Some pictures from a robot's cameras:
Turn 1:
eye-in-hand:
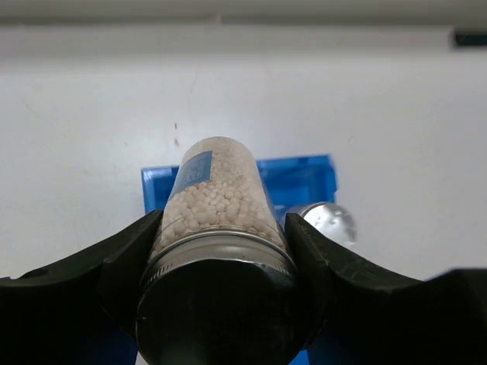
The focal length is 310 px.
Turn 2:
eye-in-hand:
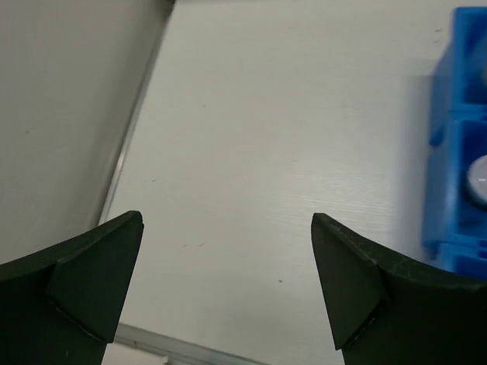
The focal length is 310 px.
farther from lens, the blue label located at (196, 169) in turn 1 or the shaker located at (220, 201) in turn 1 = blue label
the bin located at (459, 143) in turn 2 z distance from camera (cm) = 34.0
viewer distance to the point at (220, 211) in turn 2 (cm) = 48.5
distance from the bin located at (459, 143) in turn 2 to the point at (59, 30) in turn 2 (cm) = 56.2
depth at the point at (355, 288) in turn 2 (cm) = 9.2
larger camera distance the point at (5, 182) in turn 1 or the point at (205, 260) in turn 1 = point at (5, 182) in turn 1
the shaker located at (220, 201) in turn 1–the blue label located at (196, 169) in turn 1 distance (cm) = 4.3
